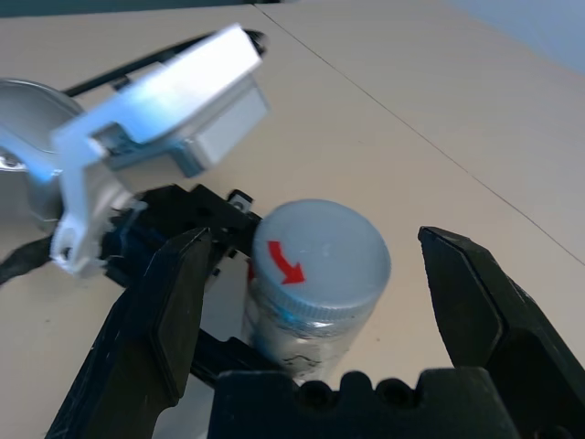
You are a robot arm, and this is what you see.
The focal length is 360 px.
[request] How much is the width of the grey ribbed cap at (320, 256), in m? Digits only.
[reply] 0.051
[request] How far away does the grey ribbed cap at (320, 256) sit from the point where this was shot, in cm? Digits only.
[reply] 13.3
